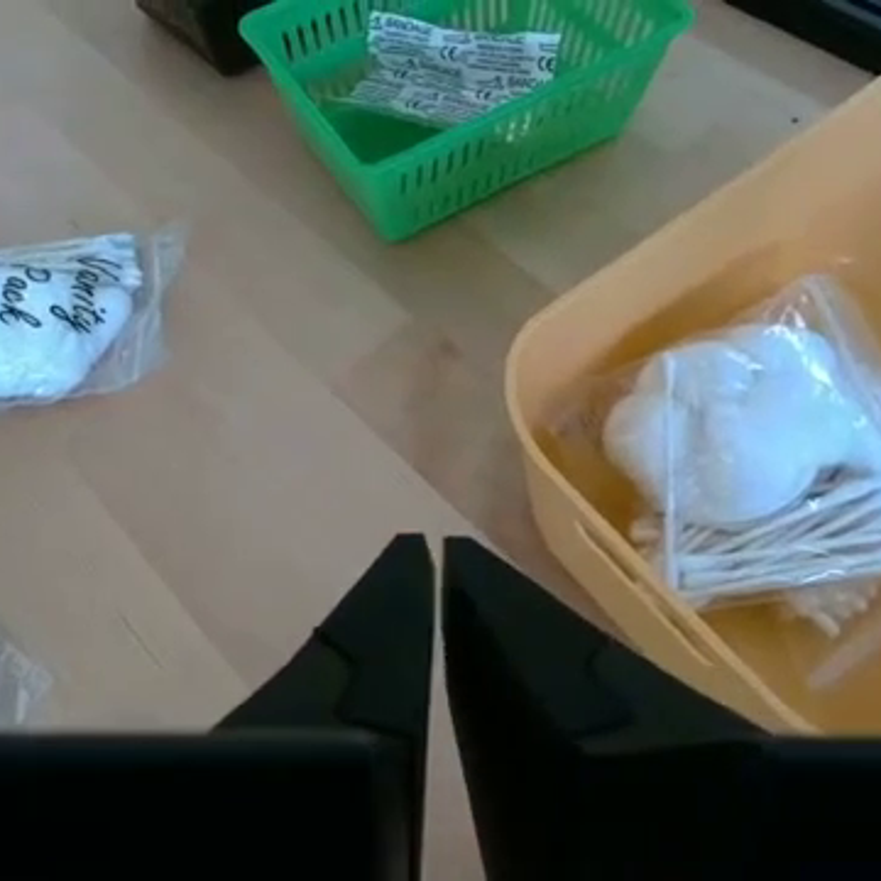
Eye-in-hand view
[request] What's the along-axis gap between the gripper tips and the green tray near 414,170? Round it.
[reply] Looks like 0.22 m.
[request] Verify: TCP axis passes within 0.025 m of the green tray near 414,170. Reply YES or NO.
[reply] NO
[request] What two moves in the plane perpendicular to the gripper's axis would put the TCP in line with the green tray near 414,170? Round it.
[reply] Move 0.01 m right and 0.05 m up.
